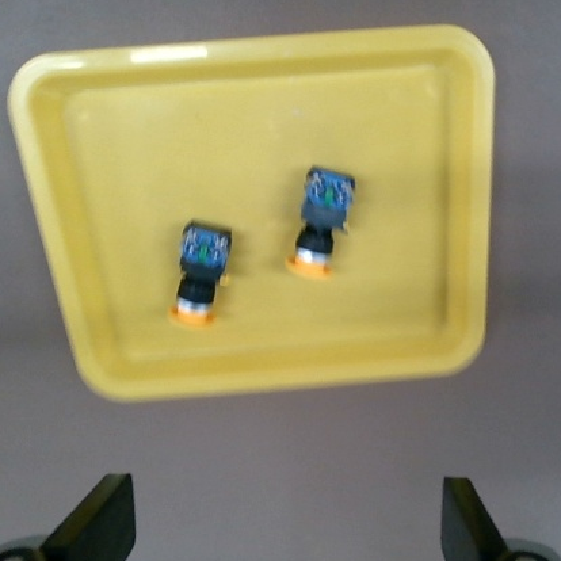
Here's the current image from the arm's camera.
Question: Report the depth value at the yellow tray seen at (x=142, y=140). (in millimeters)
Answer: Approx. 394 millimeters

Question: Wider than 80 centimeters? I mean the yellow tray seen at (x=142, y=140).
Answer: No

